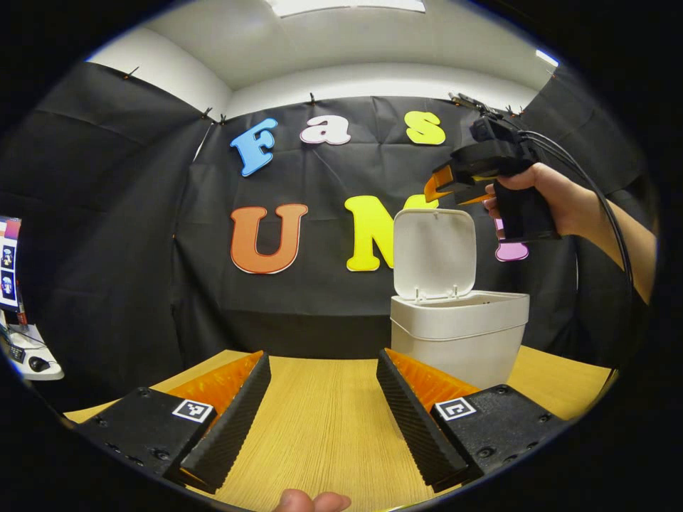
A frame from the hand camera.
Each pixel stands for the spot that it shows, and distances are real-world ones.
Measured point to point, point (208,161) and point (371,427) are 1.123 meters apart.
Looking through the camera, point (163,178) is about 0.608 meters away.
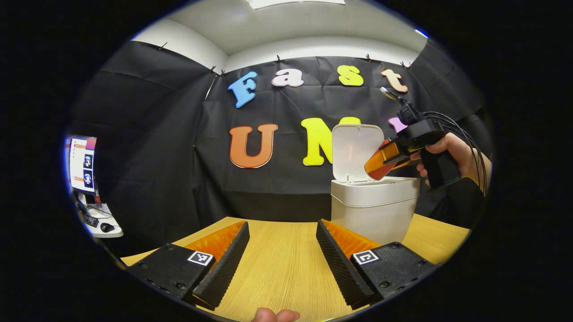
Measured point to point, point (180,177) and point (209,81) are 0.807 meters apart.
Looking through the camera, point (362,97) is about 0.692 meters away.
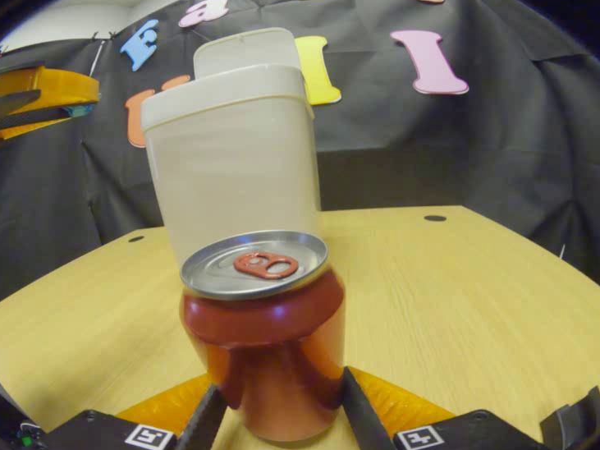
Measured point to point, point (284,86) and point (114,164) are 0.979 meters apart.
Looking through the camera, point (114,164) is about 0.866 meters away.
